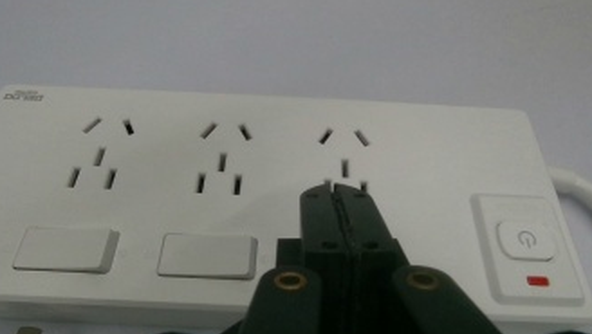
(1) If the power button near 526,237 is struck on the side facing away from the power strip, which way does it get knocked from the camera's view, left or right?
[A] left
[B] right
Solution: [A] left
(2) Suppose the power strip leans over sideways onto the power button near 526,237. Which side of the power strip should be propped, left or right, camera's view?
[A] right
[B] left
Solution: [A] right
